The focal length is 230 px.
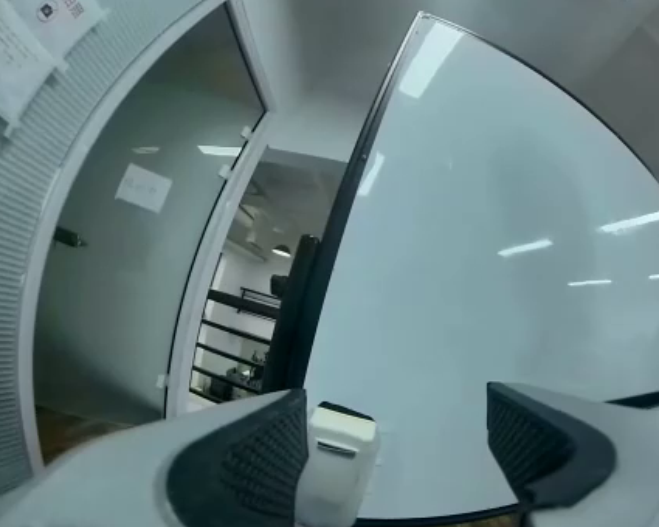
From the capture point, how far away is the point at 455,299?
231 millimetres

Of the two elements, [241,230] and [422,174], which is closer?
[422,174]

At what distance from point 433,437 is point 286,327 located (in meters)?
0.201

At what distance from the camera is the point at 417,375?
0.217 meters

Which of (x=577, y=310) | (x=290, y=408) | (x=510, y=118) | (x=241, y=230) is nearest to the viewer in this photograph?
(x=290, y=408)

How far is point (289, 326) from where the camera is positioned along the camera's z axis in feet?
0.730

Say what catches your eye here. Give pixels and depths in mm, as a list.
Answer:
- box (327, 476): 144 mm
- white eraser (340, 427): 155 mm

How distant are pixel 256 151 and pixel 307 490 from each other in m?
1.860

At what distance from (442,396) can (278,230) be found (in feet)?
10.402

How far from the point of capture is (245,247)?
3.235 m

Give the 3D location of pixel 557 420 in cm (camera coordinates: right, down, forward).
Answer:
(5.4, 4.0, 3.3)

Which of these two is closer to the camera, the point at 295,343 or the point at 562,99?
the point at 295,343

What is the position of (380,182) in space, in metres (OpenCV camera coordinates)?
(0.056, -0.095, 0.260)

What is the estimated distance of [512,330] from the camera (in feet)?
0.721

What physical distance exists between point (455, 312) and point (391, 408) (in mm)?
126

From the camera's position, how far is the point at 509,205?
9.89 inches

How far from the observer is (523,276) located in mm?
232

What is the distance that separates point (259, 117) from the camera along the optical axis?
1.622m
